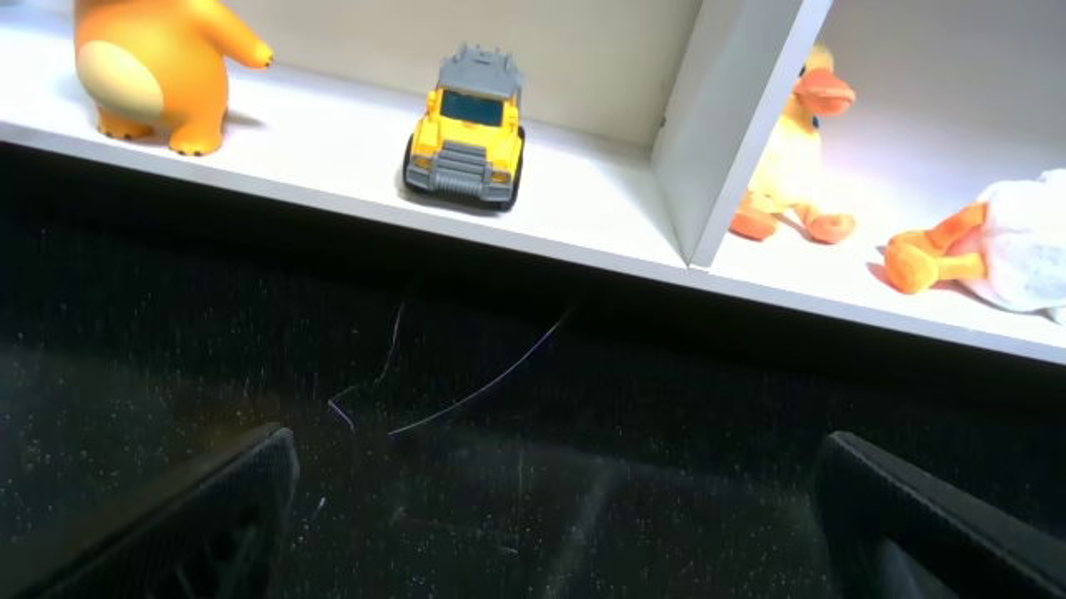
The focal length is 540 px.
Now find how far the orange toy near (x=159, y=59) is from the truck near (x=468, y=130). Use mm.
149 millimeters.

